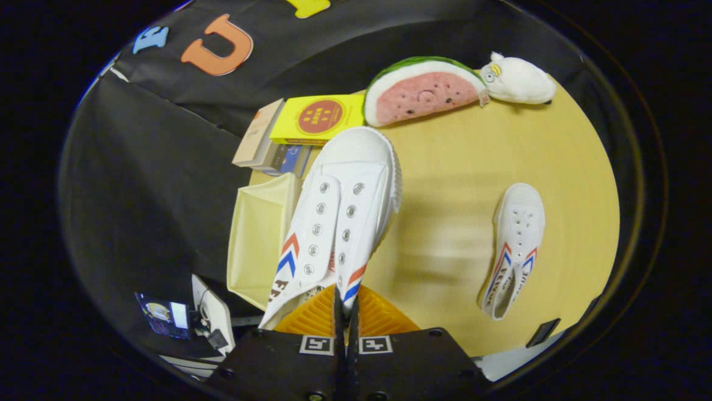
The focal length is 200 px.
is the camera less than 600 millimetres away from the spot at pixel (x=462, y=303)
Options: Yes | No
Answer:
Yes
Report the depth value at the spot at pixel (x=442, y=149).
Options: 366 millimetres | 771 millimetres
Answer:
366 millimetres
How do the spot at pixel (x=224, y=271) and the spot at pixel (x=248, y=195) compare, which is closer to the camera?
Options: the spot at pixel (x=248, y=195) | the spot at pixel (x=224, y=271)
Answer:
the spot at pixel (x=248, y=195)
